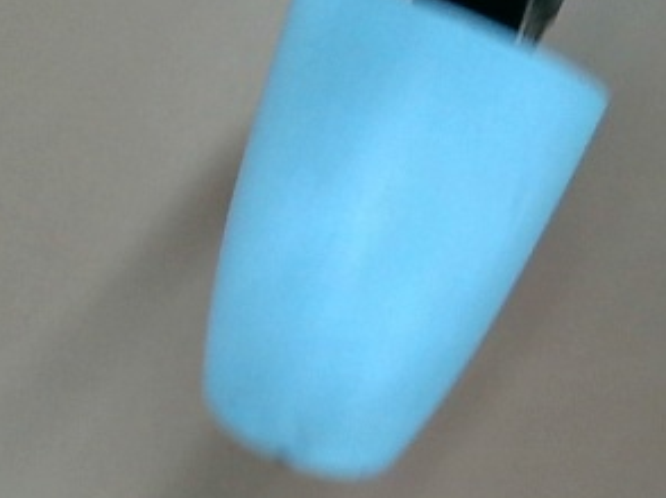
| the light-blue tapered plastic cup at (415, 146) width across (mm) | 68 |
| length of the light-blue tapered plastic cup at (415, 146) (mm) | 107 |
